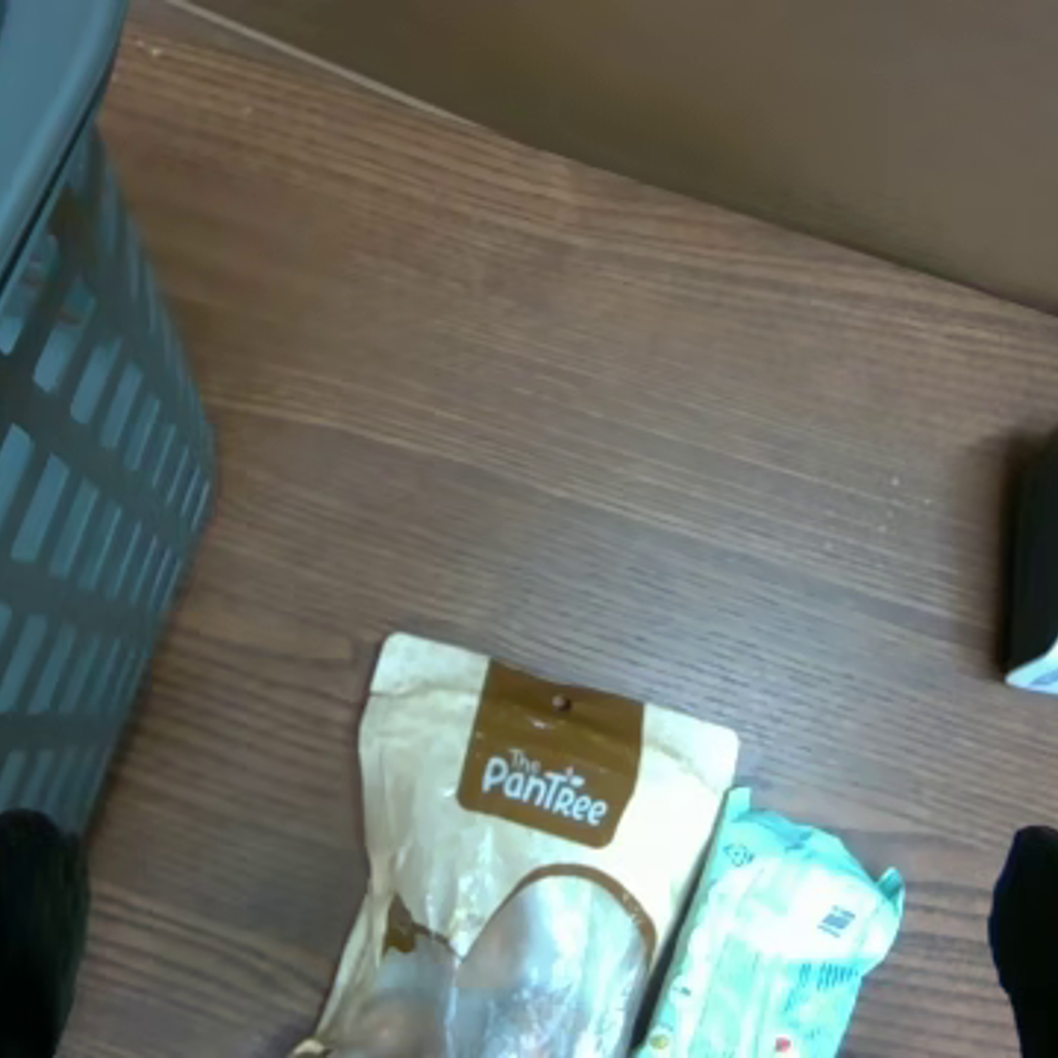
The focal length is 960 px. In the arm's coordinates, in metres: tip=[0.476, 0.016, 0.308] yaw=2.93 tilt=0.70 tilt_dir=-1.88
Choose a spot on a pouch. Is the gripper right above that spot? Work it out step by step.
Pouch: at (545, 794)
Spot straight below the gripper: (464, 794)
Error right in the image ≈ 0.031 m
Error up in the image ≈ 0.000 m
Image right, in the arm's axes = (cos(yaw), sin(yaw)) = (cos(2.93), sin(2.93)) = (-0.978, 0.210)
Image up, in the arm's axes = (-sin(yaw), cos(yaw)) = (-0.210, -0.978)
Move = error right * image right + error up * image up = 0.031 * (-0.978, 0.210) + 0.000 * (-0.210, -0.978) = (-0.030, 0.007) m
Goal = tip + move = (0.476, 0.016) + (-0.030, 0.007) = (0.446, 0.023) m
Distance to move = sqrt((-0.030)^2 + 0.007^2) = 0.031 m
Lined up (within 0.02 m)? 0.031 >= 0.02, so no
